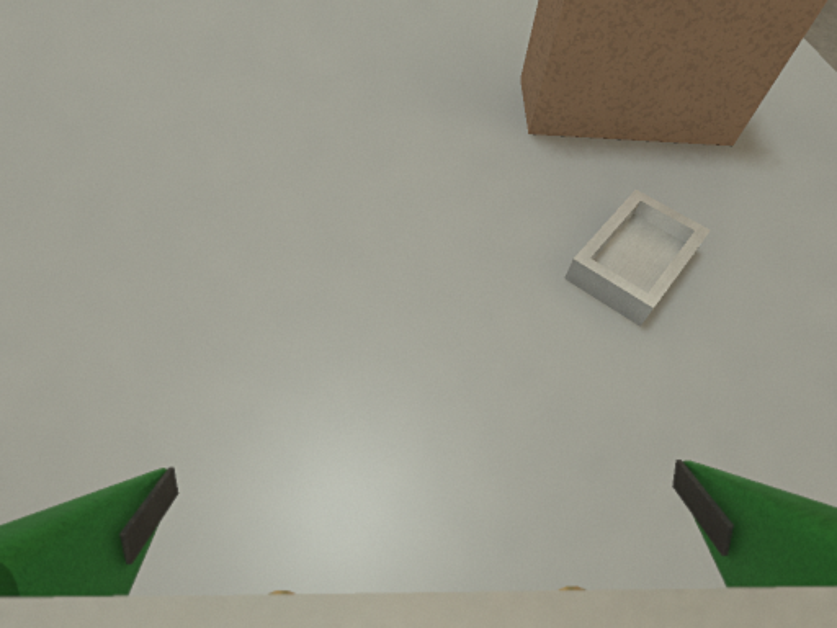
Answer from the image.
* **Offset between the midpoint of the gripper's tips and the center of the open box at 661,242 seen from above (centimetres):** 22.8
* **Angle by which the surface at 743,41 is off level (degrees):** 90
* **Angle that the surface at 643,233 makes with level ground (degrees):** 0
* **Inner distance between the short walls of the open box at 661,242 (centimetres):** 6.3
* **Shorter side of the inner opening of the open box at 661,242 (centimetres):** 3.7
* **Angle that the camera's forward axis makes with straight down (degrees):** 34
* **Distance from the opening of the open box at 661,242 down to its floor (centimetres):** 1.2
